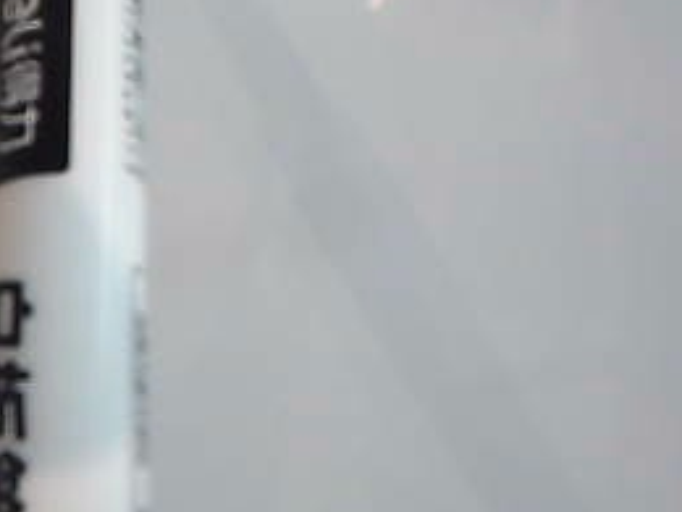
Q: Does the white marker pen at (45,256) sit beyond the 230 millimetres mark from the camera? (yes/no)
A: No.
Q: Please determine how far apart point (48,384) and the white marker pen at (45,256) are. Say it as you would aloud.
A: Twelve millimetres.
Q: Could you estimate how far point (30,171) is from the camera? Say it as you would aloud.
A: One hundred nine millimetres.
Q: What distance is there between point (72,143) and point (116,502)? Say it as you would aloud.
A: Thirty-five millimetres.
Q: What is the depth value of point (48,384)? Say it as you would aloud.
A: One hundred millimetres.
